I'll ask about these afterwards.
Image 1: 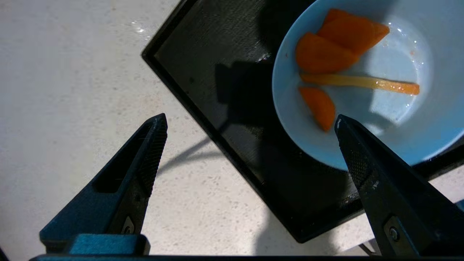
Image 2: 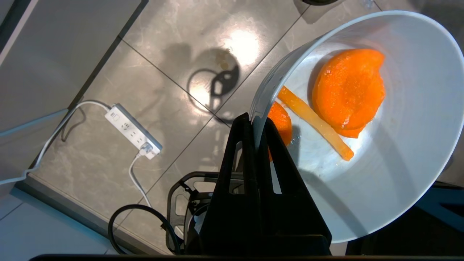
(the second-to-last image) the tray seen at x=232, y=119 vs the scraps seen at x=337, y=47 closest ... The scraps
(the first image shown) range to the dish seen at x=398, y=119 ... 19.2 centimetres
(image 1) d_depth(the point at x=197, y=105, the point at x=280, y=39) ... 4.4 centimetres
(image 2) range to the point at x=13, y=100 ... 43.8 centimetres
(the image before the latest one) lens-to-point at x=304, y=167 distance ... 24.4 centimetres
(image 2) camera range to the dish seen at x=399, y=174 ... 13.9 centimetres
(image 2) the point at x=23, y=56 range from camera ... 37.8 centimetres
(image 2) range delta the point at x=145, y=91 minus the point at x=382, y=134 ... 63.1 centimetres
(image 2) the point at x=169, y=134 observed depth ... 83.5 centimetres
